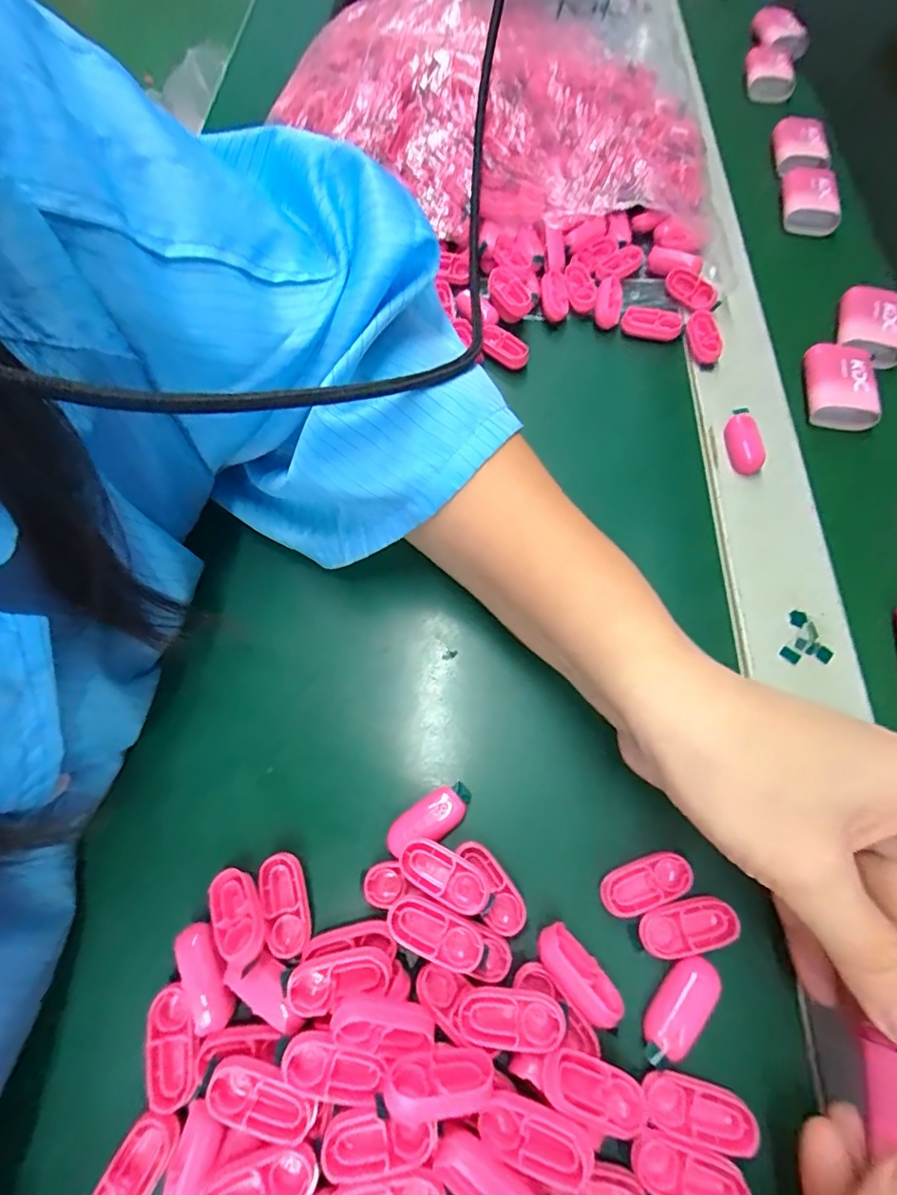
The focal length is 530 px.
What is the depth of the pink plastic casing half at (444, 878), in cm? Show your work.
Edges: (404, 849), (487, 904)
Actual span ~ 3.7 cm
Span in the image = sqrt((487 - 404)**2 + (904 - 849)**2) = 100 px
Depth = focal length * actual span / span in the image = 530 * 3.7 / 100 = 19.6 cm
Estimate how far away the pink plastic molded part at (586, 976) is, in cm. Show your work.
Edges: (542, 929), (616, 1027)
Actual span ~ 4.2 cm
Span in the image = sqrt((616 - 542)**2 + (1027 - 929)**2) = 123 px
Depth = focal length * actual span / span in the image = 530 * 4.2 / 123 = 18.1 cm
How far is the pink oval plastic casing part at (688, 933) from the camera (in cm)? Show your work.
Edges: (641, 944), (736, 914)
Actual span ~ 3.6 cm
Span in the image = sqrt((736 - 641)**2 + (944 - 914)**2) = 100 px
Depth = focal length * actual span / span in the image = 530 * 3.6 / 100 = 19.1 cm
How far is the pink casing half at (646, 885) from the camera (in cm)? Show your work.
Edges: (602, 904), (689, 864)
Actual span ~ 3.5 cm
Span in the image = sqrt((689 - 602)**2 + (904 - 864)**2) = 96 px
Depth = focal length * actual span / span in the image = 530 * 3.5 / 96 = 19.3 cm
